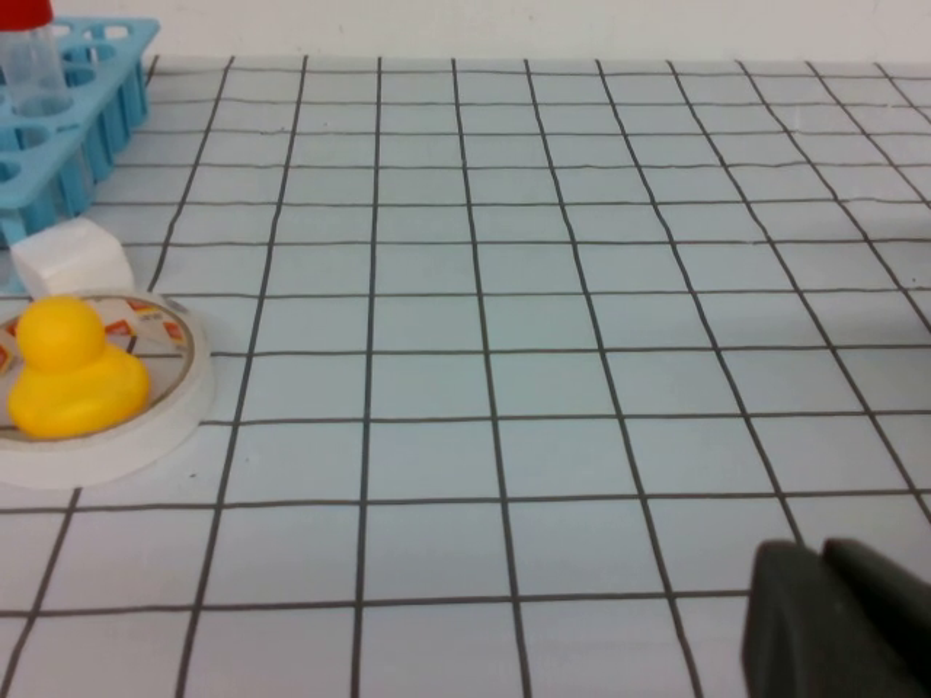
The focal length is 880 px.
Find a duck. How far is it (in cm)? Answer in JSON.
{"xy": [66, 371], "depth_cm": 28.4}
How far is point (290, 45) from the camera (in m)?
0.541
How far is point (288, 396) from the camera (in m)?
0.320
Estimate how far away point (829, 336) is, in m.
0.365
